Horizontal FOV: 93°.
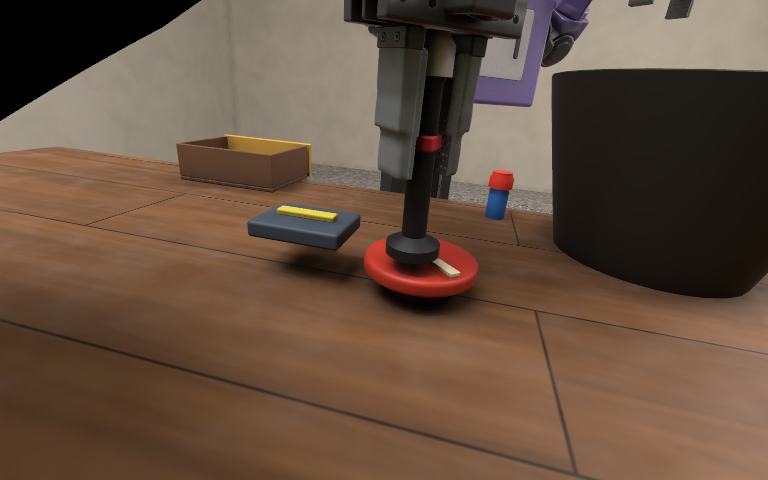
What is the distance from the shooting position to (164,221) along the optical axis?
0.401 meters

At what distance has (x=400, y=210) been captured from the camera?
0.504m

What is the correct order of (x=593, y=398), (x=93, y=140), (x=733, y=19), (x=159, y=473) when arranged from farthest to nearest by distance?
(x=733, y=19), (x=93, y=140), (x=593, y=398), (x=159, y=473)

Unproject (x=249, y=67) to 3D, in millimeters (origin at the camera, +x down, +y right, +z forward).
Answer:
(-2326, -1814, 4889)

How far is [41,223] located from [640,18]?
500.4cm

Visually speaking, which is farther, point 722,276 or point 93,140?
point 93,140

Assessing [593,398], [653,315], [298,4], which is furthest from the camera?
[298,4]

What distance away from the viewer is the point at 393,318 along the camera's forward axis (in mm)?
261

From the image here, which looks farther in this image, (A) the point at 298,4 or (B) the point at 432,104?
(A) the point at 298,4

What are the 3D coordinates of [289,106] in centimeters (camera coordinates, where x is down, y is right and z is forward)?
(-182.0, -128.8, 494.2)

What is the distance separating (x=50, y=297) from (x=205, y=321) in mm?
116

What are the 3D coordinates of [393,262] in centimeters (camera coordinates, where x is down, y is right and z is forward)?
(1.7, 0.7, 27.8)

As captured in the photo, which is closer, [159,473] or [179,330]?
[159,473]

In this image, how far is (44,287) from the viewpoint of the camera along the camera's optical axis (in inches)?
10.43

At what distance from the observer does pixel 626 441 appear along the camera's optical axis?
0.586 ft

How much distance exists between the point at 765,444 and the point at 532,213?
1.258ft

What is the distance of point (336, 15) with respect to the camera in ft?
14.433

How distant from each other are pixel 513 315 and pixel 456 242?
0.143 metres

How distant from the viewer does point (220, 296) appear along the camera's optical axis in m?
0.271

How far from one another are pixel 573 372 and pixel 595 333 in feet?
0.185

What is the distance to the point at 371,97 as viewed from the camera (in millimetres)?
4635

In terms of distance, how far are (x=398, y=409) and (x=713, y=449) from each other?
0.510ft

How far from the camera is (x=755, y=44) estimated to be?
3.563 m
